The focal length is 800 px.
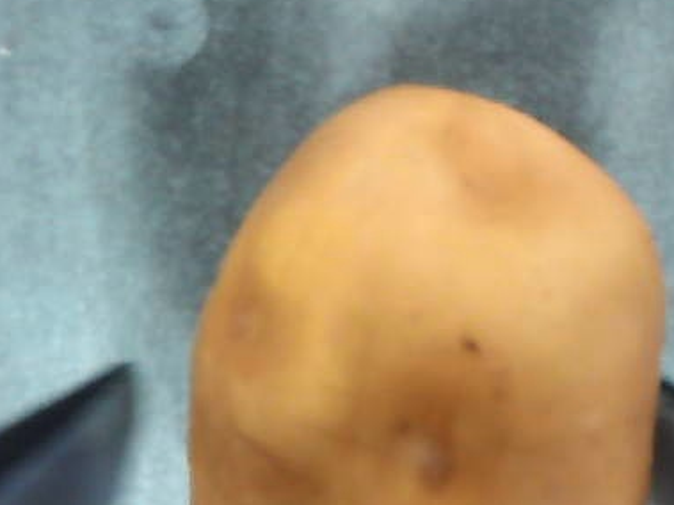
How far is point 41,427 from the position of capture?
10.5 centimetres

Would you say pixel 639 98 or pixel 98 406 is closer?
pixel 98 406

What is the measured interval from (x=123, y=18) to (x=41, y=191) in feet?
0.12

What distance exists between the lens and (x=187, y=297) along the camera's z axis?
6.15 inches

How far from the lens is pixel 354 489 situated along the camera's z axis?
0.09m

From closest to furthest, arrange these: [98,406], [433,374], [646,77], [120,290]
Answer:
[433,374] < [98,406] < [646,77] < [120,290]

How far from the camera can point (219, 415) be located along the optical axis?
0.10 meters

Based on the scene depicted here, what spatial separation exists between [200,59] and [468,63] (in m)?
0.05

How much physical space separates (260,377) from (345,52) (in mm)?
69

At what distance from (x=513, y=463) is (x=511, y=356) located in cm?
1.2

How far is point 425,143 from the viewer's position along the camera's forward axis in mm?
102

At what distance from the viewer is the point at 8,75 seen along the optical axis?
5.96 inches

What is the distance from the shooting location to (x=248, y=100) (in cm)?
14.7

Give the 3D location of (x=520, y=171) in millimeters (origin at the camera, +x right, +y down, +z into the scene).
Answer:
(24, -10, 102)

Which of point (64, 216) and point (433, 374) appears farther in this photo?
point (64, 216)

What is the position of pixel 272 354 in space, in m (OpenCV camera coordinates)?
(-0.008, 0.012, 0.097)

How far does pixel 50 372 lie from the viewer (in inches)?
6.41

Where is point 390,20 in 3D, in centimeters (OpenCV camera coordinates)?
(0.9, -4.1, 14.1)

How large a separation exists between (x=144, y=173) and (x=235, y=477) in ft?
0.23

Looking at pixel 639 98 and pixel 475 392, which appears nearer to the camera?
pixel 475 392

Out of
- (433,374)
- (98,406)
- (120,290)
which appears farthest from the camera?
(120,290)

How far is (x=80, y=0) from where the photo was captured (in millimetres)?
147

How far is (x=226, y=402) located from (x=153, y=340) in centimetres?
6.2
